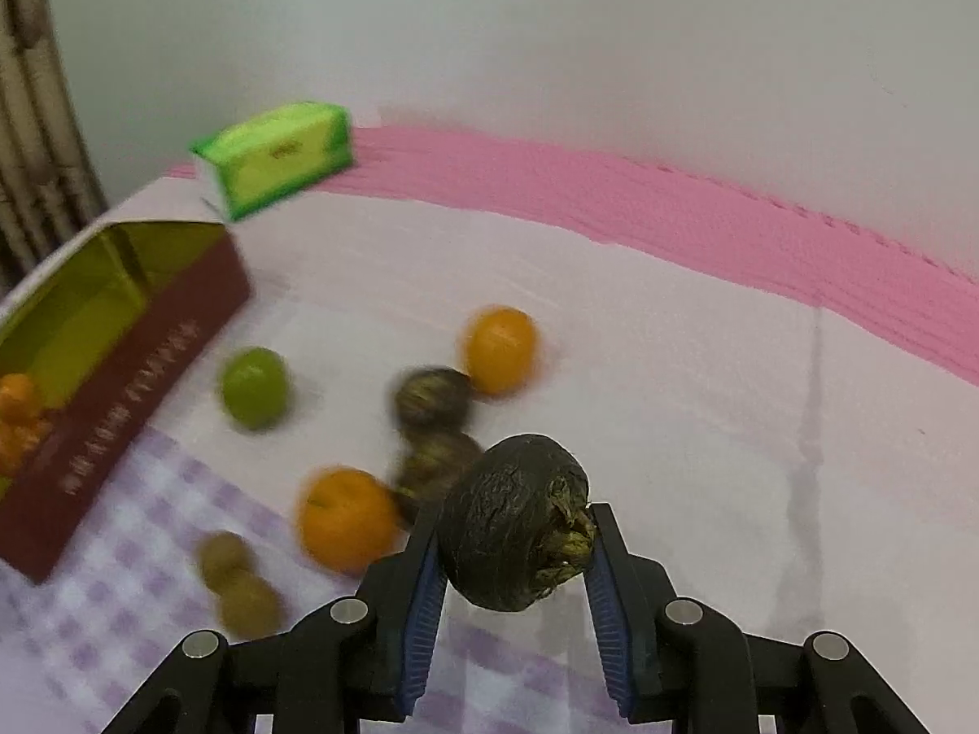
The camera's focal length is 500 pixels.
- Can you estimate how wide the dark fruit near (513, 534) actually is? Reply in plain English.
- The dark fruit near (513, 534) is roughly 4 centimetres across.
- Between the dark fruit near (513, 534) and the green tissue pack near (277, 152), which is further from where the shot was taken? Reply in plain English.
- Seen from the camera, of the green tissue pack near (277, 152) and the dark fruit near (513, 534) the further one is the green tissue pack.
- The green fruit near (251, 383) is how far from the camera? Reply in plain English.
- Looking through the camera, the green fruit near (251, 383) is about 20 centimetres away.
